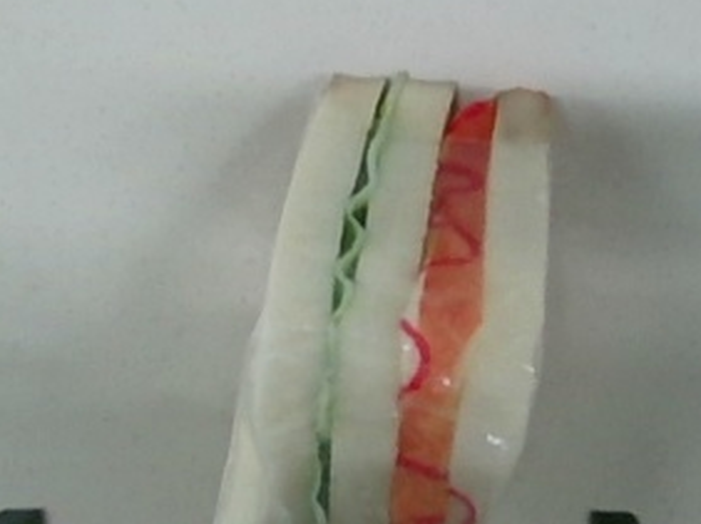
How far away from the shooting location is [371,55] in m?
0.201

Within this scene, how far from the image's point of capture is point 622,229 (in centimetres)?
20.9

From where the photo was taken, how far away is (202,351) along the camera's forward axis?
22.5cm

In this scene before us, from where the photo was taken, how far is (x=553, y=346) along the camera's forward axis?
218 mm

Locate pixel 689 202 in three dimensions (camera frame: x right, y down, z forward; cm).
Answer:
(7.4, -1.3, 20.6)

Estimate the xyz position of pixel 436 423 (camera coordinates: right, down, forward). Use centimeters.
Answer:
(1.3, 2.5, 15.0)

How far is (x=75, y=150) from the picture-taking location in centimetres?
21.2

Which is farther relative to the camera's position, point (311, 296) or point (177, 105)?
point (177, 105)

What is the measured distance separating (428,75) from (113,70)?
6.7 cm

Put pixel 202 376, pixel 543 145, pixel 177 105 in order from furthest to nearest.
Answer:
pixel 202 376 > pixel 177 105 > pixel 543 145

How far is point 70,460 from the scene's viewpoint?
23.7 centimetres

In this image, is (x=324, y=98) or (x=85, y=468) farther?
(x=85, y=468)

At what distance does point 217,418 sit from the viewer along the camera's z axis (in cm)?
23.0

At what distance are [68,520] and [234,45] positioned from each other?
124 mm

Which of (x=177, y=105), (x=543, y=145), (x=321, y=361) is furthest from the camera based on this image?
(x=177, y=105)

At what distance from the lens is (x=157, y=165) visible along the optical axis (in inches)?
8.32

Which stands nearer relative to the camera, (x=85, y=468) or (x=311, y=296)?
(x=311, y=296)

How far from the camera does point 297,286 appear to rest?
0.517 ft

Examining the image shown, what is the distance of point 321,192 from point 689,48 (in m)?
0.086

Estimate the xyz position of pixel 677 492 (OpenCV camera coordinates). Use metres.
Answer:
(0.078, 0.055, 0.229)

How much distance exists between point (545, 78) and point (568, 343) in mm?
61

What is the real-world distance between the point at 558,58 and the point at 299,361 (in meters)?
0.090

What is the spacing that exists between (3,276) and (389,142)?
98 mm
